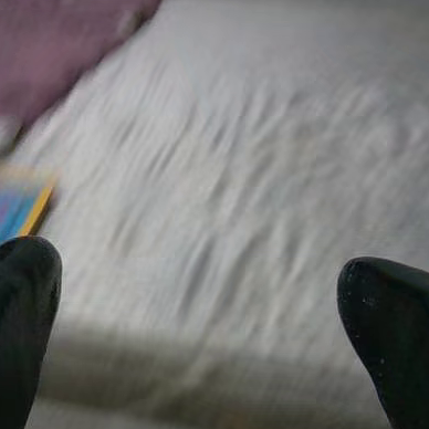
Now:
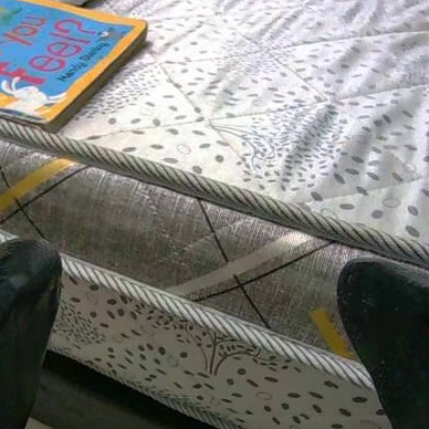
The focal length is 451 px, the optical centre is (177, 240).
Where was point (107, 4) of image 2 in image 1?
[16, 155]
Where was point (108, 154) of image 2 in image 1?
hidden
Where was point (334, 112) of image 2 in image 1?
[213, 242]
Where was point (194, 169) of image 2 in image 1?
[116, 317]
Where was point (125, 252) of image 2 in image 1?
[72, 391]
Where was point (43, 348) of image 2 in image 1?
on the gripper
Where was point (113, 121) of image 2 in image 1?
hidden
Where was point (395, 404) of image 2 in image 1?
on the gripper
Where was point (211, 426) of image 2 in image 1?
out of view
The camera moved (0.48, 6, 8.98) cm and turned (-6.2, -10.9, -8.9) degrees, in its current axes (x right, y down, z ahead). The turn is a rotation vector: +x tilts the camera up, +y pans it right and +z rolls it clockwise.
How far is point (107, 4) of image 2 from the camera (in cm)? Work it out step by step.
Same point in image 1: (16, 155)
Lens distortion: small
Without the rotation = (16, 155) rotated by (6.2, 10.9, 8.9) degrees = (122, 91)
Parallax in y = 91 - 4 = 87 px
Pixels from centre = 91 - 240 = -149 px
Depth = (focal length * move down - pixels from centre * move ahead) / parallax = (451 * 6 - (-149) * 8.98) / 87 = (2706 - (-1338.02)) / 87 = 4044.02 / 87 = 46.5 cm
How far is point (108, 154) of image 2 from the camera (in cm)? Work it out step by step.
Same point in image 1: hidden, so can't triangulate
Depth ~ 26.7 cm
